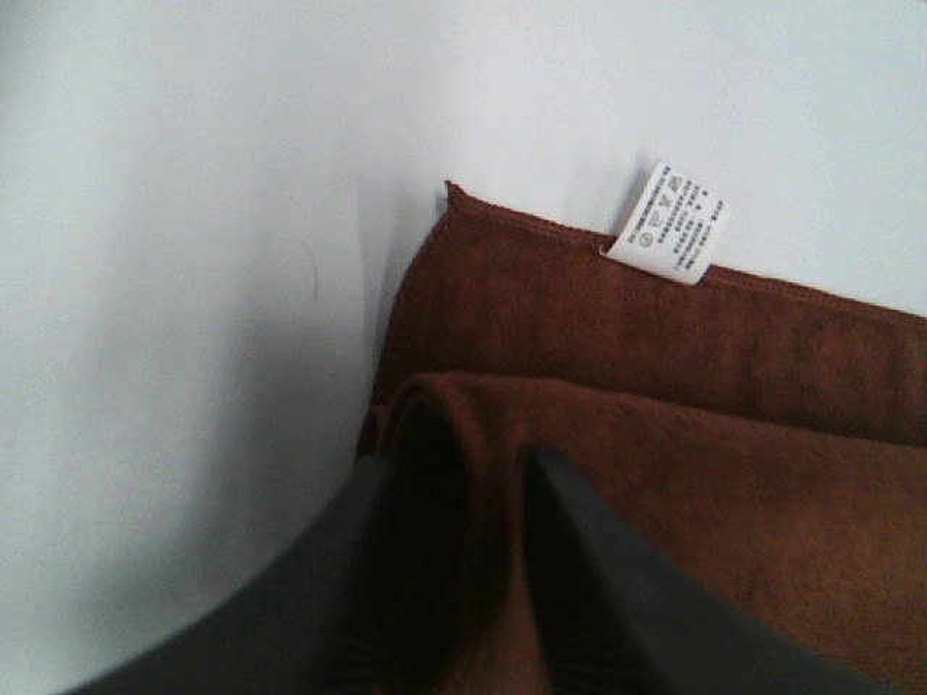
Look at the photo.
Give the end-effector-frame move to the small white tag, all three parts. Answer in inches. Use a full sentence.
Your fingertips get to the small white tag if you move the hand 2.3 inches right, 0.9 inches up and 3.4 inches forward.
